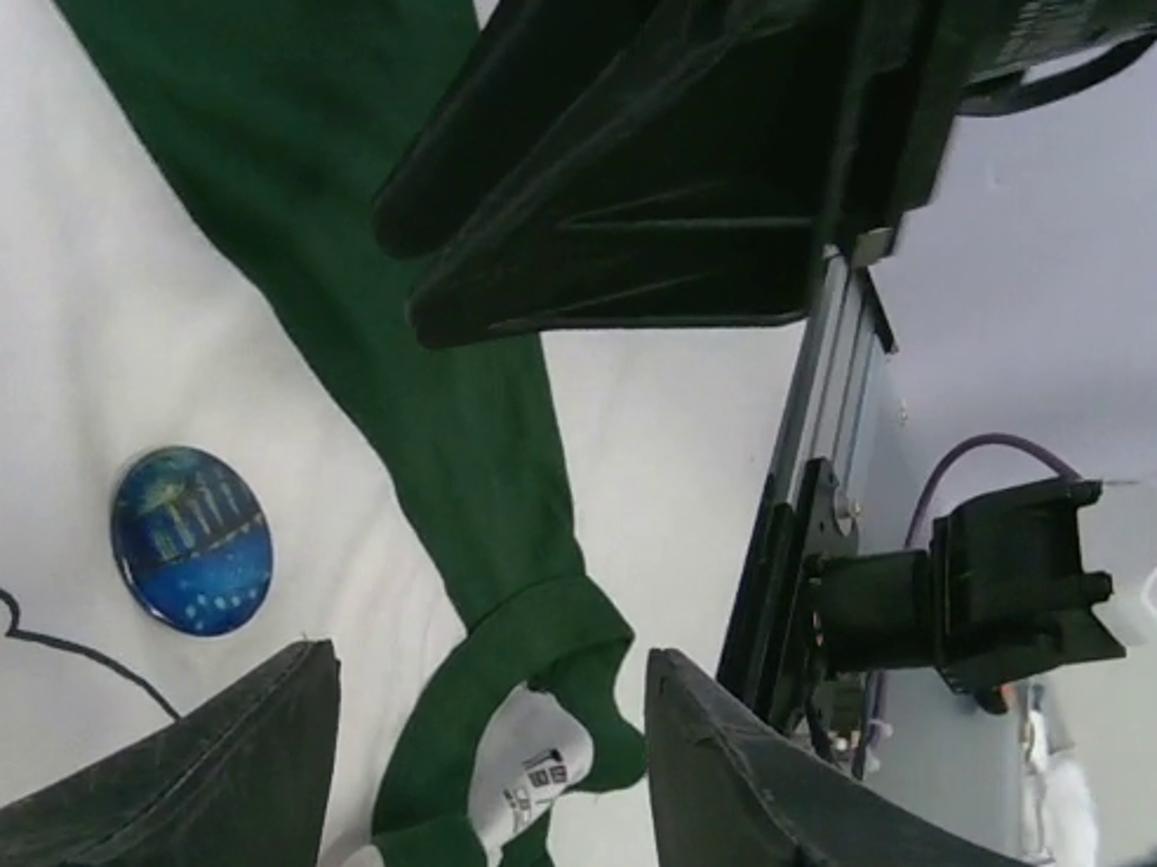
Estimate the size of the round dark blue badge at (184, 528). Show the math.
Physical size ≈ 4.4 cm
Edges: (147, 454), (235, 628)
Size in the image = √((235 − 147)² + (628 − 454)²) = 195 px
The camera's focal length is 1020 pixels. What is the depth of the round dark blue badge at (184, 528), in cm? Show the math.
Depth = focal length × physical size / size in the image = 1020 × 4.4 / 195 = 23.0 cm
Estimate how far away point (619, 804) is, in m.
0.373
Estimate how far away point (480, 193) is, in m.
0.219
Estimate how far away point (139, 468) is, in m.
0.222
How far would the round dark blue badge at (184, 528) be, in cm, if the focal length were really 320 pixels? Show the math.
Depth = focal length × physical size / size in the image = 320 × 4.4 / 195 = 7.2 cm
